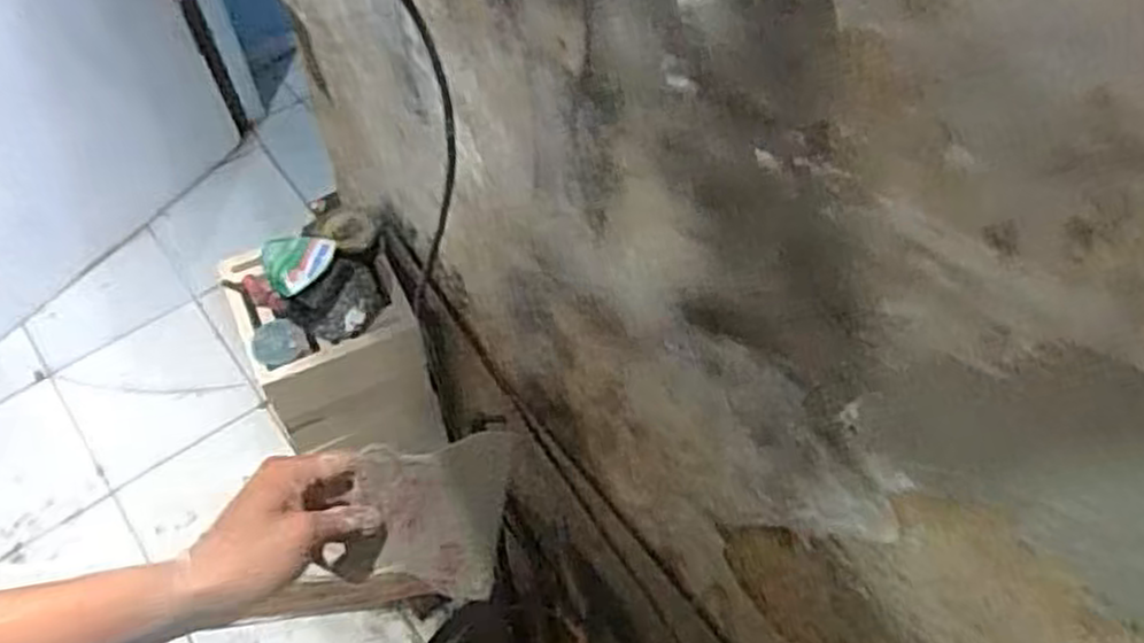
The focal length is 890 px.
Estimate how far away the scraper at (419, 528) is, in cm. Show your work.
Opposite edges: (486, 430), (456, 599)
Actual span ≈ 12.0 cm
Span in pixels = √((486 - 456)² + (599 - 430)²) = 172 px
Depth = focal length × actual span / span in pixels = 890 × 12.0 / 172 = 62.1 cm
